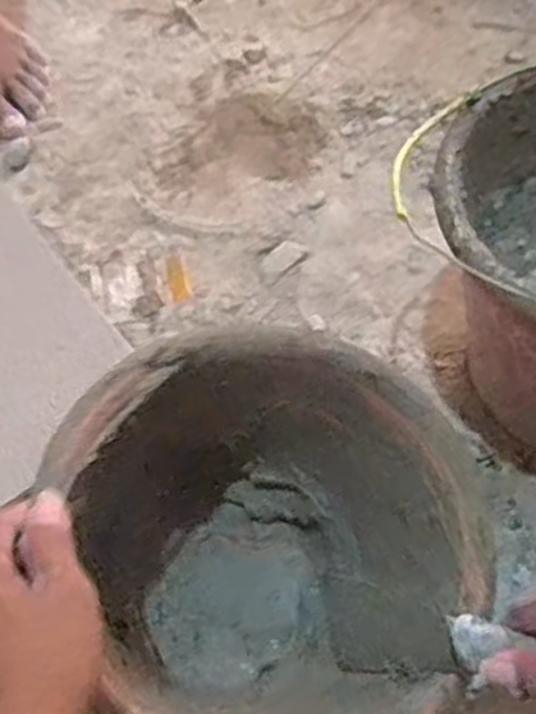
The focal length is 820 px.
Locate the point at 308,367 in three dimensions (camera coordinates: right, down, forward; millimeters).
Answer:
(24, 8, 496)

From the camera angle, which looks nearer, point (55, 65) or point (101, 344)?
point (101, 344)

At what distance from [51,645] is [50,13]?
2.691 feet

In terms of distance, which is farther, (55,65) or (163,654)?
(55,65)

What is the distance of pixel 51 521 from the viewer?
37.5cm

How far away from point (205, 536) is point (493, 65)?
586 mm

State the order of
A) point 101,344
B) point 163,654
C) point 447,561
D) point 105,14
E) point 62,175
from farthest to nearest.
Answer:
1. point 105,14
2. point 62,175
3. point 101,344
4. point 163,654
5. point 447,561

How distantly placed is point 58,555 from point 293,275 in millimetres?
439

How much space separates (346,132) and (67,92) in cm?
29.0

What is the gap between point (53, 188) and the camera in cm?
82.4

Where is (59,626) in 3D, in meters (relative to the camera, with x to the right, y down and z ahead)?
(-0.089, 0.114, 0.332)

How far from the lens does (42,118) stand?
2.864 feet

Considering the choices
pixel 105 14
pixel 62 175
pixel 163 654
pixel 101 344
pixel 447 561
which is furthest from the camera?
pixel 105 14

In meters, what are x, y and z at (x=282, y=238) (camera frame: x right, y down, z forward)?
(0.013, -0.104, 0.775)

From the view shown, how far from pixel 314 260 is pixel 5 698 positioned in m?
0.522

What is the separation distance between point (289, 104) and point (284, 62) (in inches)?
2.44

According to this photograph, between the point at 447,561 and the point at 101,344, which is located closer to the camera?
the point at 447,561

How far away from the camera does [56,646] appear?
32.5cm

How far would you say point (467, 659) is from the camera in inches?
15.95

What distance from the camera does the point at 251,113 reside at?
871mm

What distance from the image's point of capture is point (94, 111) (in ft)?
2.886

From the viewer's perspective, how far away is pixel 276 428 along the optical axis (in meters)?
0.549

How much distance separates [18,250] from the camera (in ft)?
2.463
